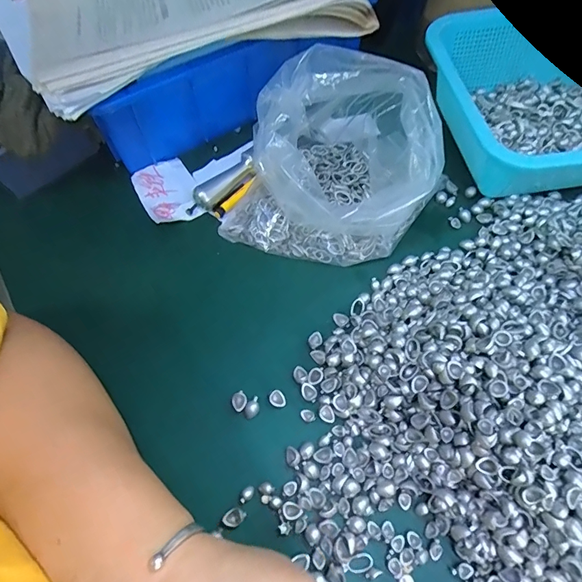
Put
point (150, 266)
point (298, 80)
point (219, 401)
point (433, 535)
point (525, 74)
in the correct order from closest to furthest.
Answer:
point (433, 535) → point (219, 401) → point (298, 80) → point (150, 266) → point (525, 74)

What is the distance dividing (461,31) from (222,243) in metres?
0.296

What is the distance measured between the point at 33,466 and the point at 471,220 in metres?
0.357

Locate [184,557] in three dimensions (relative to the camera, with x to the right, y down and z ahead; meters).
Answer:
(-0.048, 0.120, 0.186)

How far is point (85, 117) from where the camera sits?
0.328 metres

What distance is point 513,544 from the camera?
9.13 inches

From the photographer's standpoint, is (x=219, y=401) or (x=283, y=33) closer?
(x=219, y=401)

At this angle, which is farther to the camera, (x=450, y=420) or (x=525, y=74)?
(x=525, y=74)

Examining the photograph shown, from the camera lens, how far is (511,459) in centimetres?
23.6

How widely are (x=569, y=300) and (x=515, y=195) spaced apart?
115 millimetres

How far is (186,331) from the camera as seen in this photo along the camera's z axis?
0.332 m

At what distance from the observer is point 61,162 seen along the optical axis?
390 millimetres

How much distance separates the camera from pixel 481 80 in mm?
416

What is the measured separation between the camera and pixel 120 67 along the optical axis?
0.324 metres

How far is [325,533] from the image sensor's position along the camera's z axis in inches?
9.84

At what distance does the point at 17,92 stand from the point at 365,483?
0.393 metres

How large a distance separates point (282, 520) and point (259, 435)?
0.175 ft

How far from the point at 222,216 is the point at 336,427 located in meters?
0.202

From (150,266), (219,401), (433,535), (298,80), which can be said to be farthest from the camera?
(150,266)

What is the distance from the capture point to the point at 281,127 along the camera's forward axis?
1.087 ft

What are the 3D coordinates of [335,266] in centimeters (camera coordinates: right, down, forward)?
(3.7, -2.1, 34.2)

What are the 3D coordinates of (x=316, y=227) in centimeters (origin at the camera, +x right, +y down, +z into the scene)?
(2.1, -5.2, 33.7)

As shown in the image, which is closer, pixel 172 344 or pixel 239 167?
pixel 172 344
